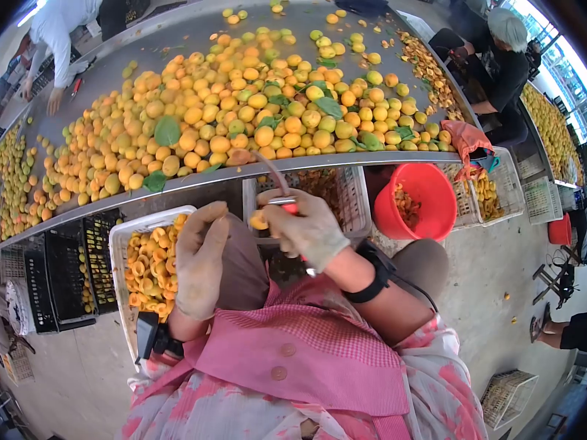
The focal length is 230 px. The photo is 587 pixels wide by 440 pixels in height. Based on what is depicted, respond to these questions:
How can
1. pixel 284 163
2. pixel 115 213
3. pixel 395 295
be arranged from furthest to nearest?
pixel 115 213 → pixel 284 163 → pixel 395 295

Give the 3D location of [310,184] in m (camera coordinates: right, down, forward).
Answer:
(0.068, -0.145, 0.909)

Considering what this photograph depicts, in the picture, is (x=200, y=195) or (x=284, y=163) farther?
(x=200, y=195)

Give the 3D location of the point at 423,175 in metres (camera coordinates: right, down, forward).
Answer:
(0.484, -0.170, 0.727)

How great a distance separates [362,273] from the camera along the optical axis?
26.7cm

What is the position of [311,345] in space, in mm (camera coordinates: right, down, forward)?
(22, 150, 240)

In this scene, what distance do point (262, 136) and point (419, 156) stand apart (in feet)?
1.245

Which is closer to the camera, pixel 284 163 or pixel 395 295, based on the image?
pixel 395 295

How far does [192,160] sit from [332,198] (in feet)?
1.904

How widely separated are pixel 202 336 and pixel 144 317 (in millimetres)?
83

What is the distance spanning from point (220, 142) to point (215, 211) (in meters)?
0.228

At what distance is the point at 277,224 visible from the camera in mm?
288

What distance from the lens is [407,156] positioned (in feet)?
1.575

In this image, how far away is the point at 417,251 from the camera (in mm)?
415

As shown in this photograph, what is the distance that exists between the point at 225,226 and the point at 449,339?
355mm

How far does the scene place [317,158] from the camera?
46.5 centimetres

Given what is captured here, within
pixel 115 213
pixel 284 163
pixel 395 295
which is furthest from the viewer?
pixel 115 213

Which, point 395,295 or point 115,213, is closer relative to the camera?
point 395,295

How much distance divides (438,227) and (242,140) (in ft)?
2.303

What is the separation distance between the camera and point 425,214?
85.1 centimetres

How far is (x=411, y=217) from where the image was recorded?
894mm

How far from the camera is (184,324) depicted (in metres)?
0.237

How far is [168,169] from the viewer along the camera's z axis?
1.413ft
